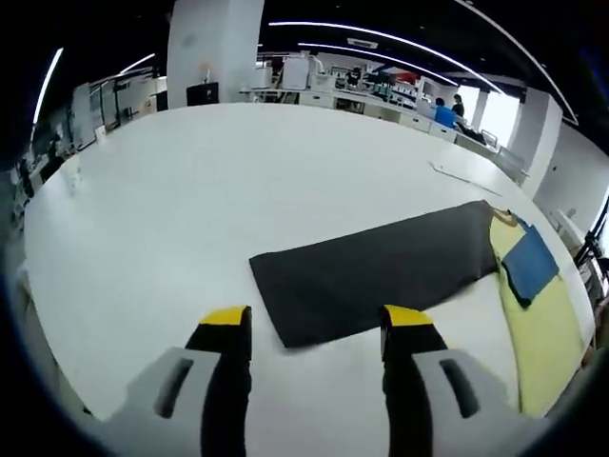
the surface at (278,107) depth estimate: 81.8 centimeters
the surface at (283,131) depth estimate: 49.0 centimeters
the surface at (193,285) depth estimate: 14.5 centimeters
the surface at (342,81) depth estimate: 459.3 centimeters
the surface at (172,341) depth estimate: 10.4 centimeters
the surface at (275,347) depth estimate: 11.9 centimeters
